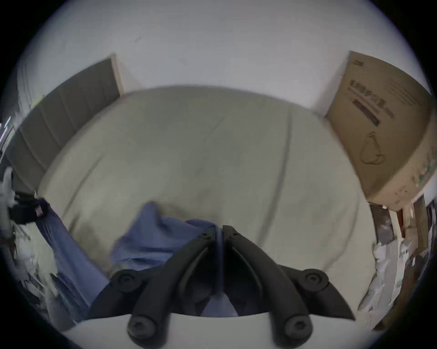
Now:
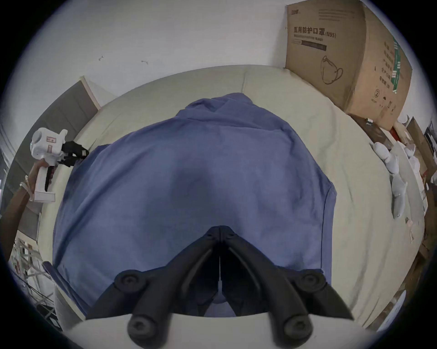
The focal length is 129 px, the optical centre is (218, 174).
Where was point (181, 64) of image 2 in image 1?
[222, 78]
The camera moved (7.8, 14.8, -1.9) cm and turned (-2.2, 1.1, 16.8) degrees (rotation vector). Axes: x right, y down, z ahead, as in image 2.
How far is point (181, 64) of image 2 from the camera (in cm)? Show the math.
In image 1: (222, 78)
Lens distortion: too large to triangulate
Estimated depth ≈ 60.5 cm
